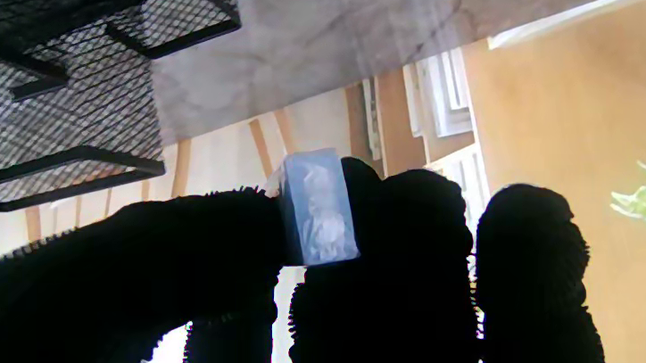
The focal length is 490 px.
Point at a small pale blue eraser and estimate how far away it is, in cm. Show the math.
Position in the image: (309, 185)
Opposite edges: (300, 153), (322, 264)
Size in the image = sqrt((322 - 300)**2 + (264 - 153)**2) = 113 px
Real size ~ 2.2 cm
Depth = focal length * real size / size in the image = 490 * 2.2 / 113 = 9.5 cm
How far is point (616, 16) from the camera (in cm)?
36.1
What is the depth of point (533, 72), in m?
0.380
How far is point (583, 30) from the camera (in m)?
0.370
